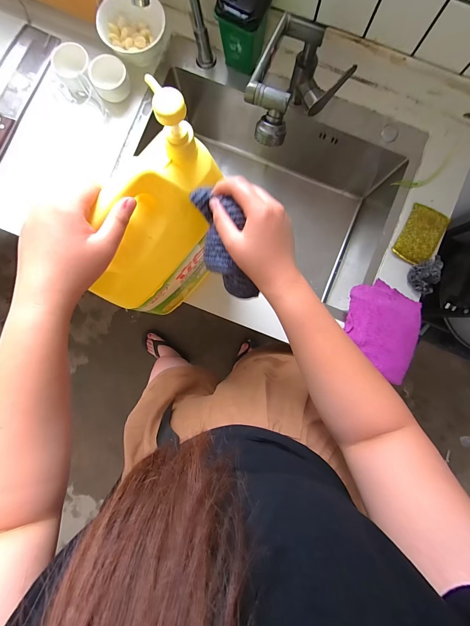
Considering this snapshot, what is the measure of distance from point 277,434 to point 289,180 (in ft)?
2.542

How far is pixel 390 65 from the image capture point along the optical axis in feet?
1.765

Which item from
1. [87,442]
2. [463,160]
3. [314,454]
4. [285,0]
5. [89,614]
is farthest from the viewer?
[87,442]

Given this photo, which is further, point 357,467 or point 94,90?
point 94,90

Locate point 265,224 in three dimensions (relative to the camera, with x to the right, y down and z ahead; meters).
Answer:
(0.032, -0.091, 0.284)

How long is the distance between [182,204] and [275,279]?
13.7 centimetres

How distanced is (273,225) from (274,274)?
0.051 meters

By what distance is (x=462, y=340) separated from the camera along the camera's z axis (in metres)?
0.865

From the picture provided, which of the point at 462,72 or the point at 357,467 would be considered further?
the point at 462,72

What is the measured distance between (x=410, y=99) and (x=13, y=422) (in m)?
0.825

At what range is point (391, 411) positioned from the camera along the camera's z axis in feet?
0.973

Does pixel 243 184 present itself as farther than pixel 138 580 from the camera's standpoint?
Yes

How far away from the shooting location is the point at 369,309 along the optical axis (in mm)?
551

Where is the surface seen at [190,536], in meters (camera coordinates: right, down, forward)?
(-0.026, 0.129, 0.160)

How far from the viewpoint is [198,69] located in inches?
23.45

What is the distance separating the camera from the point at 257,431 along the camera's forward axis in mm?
359

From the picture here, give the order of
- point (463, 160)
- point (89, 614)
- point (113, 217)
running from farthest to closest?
point (463, 160) > point (113, 217) > point (89, 614)

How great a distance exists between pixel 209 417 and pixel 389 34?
727 mm

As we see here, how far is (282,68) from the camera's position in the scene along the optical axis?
1.908 feet

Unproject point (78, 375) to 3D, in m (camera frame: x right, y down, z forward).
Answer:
(-0.701, 0.280, 1.251)

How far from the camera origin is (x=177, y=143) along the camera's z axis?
0.943 ft

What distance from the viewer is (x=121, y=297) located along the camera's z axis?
1.114 ft

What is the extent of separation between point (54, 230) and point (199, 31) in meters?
0.536
